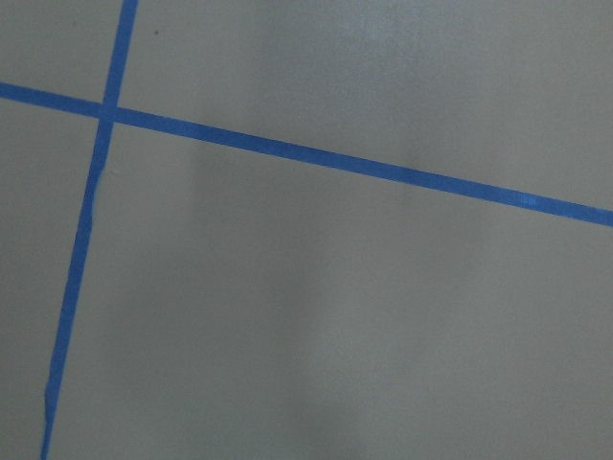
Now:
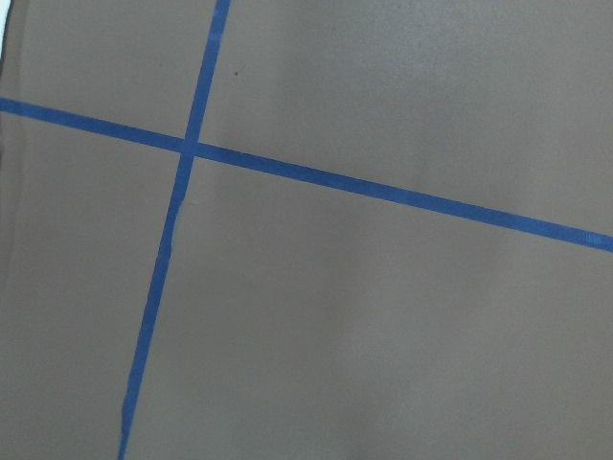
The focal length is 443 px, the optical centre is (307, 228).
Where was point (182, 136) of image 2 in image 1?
[99, 100]
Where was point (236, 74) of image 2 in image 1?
[156, 33]
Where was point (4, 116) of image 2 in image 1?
out of view
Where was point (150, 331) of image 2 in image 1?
[72, 311]
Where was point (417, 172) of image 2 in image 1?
[350, 136]
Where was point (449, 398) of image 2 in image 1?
[388, 368]
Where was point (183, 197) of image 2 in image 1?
[103, 167]
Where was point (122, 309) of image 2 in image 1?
[40, 288]
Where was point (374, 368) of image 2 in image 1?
[310, 340]
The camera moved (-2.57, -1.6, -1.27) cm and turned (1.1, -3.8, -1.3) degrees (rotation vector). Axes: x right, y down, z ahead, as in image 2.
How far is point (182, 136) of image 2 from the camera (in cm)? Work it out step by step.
In image 1: (99, 100)
Lens distortion: small
With the camera's turn undone = (99, 100) rotated by (-1.1, 3.8, 1.3) degrees = (138, 108)
Shift in x = 138 - 182 = -44 px
Pixels from centre = 138 - 307 = -169 px
Depth = (focal length × move right - pixels from centre × move ahead) / shift = (443 × (-2.57) - (-169) × (-1.27)) / (-44) = (-1138.51 - 214.63) / (-44) = -1353.14 / (-44) = 30.8 cm
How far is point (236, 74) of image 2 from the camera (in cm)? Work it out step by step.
In image 1: (156, 33)
Lens distortion: small
With the camera's turn undone = (156, 33) rotated by (-1.1, 3.8, 1.3) degrees = (193, 44)
Shift in x = 193 - 236 = -43 px
Pixels from centre = 193 - 307 = -114 px
Depth = (focal length × move right - pixels from centre × move ahead) / shift = (443 × (-2.57) - (-114) × (-1.27)) / (-43) = (-1138.51 - 144.78) / (-43) = -1283.29 / (-43) = 29.8 cm
